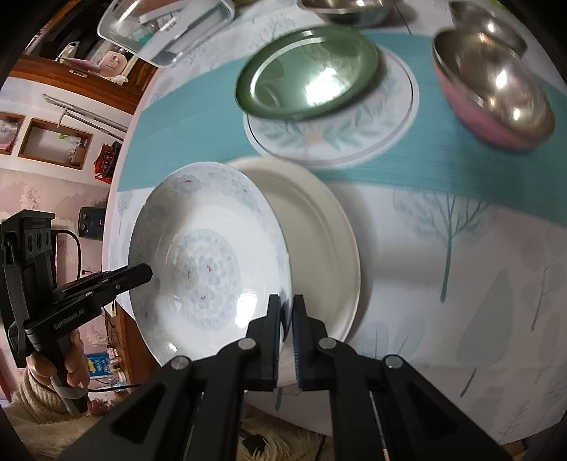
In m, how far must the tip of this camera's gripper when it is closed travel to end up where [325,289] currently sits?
0.057

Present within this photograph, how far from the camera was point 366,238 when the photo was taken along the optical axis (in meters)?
0.164

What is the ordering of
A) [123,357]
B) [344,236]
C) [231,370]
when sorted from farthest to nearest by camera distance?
[123,357], [344,236], [231,370]

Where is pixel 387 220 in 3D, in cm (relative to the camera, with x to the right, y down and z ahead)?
(8.1, -1.9, 15.7)

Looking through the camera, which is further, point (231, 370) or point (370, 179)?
point (370, 179)

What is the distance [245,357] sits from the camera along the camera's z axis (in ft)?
0.228

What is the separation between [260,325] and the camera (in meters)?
0.090

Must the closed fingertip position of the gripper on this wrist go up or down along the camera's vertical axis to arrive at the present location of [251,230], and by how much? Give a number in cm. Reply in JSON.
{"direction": "up", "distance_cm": 4.6}

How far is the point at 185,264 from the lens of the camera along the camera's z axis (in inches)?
6.80

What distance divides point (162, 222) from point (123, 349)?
1.548m

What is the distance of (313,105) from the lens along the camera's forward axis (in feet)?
0.617

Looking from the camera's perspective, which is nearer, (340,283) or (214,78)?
(340,283)

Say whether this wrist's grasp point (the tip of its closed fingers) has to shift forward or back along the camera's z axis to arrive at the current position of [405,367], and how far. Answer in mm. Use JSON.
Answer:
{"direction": "back", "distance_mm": 70}

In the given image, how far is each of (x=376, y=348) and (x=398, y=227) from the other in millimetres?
100

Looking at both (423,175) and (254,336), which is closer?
(254,336)

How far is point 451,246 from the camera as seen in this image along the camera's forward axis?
0.433 ft

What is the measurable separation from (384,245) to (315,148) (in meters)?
0.108

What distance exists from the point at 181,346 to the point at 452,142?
11.80 inches

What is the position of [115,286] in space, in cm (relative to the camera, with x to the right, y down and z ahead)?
(-14.8, 3.7, 14.5)

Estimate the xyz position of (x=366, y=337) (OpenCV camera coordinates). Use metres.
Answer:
(0.068, 0.077, 0.157)

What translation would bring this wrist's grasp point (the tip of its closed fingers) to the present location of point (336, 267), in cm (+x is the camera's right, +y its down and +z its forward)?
(3.7, -1.9, 2.8)

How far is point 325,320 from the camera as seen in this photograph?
0.570 ft

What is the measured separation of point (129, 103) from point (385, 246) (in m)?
1.473

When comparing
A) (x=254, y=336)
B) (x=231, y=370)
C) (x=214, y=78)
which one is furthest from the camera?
(x=214, y=78)

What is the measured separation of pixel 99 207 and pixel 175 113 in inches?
56.22

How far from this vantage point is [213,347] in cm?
15.3

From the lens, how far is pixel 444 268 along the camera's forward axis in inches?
5.27
